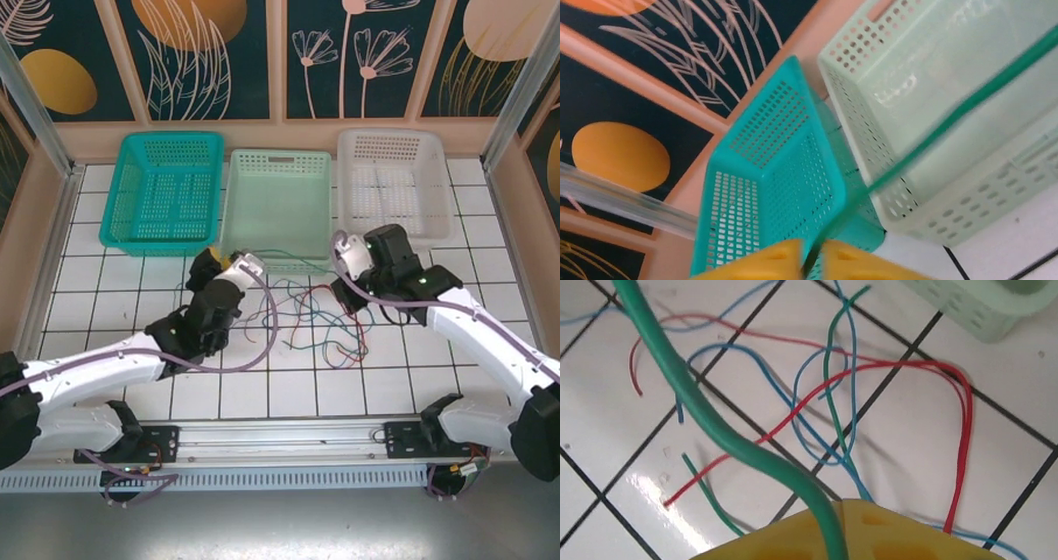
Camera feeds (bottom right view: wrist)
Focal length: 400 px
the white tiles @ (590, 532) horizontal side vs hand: Left.
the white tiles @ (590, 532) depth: 10.1 inches.
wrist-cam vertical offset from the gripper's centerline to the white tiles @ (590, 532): Down: 5.3 inches.
